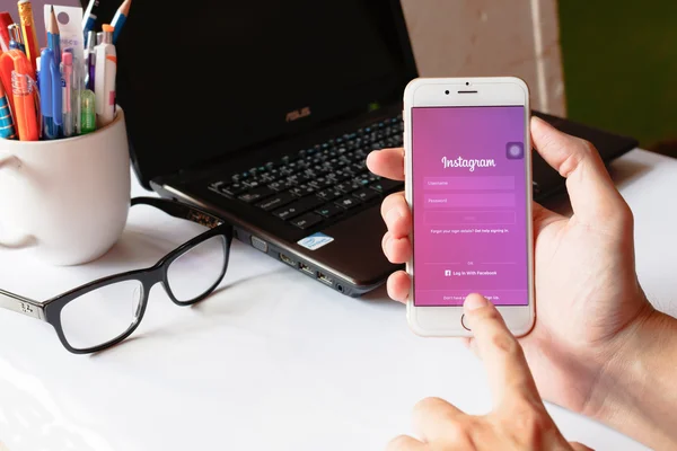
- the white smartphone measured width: 3.1 inches
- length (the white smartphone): 6.4 inches
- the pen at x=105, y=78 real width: 0.5 inches
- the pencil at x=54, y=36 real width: 0.3 inches
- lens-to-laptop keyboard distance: 34.8 inches
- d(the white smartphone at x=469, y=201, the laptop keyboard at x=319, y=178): 7.2 inches
